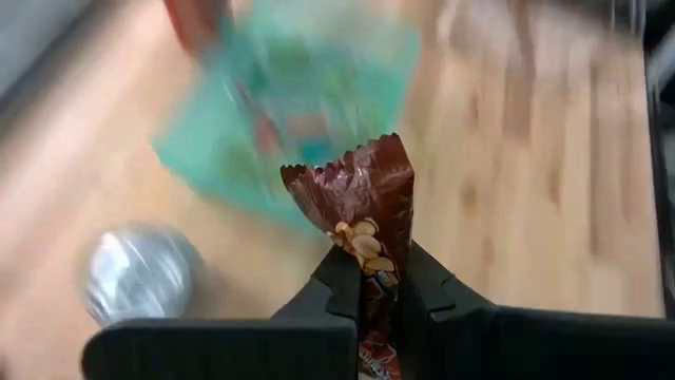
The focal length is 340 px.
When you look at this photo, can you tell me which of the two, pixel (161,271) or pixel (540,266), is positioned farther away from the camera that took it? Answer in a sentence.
Of pixel (161,271) and pixel (540,266), the one sitting further away is pixel (540,266).
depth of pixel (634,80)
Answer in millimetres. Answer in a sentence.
Relative to the camera, pixel (634,80) sits at a depth of 522 millimetres.
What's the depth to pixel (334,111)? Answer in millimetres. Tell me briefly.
The photo places pixel (334,111) at a depth of 397 millimetres.
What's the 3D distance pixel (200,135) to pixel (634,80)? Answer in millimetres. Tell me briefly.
From pixel (200,135) to pixel (634,80) it is 633 millimetres.
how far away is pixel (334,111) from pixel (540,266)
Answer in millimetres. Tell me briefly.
The distance of pixel (540,266) from pixel (334,111) is about 290 millimetres.
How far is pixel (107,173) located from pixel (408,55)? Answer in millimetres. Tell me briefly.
The Euclidean distance from pixel (107,173) to pixel (408,55) measures 380 millimetres.
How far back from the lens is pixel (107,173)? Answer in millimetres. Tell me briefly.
The distance between the lens and pixel (107,173) is 330 millimetres.
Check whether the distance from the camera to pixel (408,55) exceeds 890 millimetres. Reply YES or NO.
NO
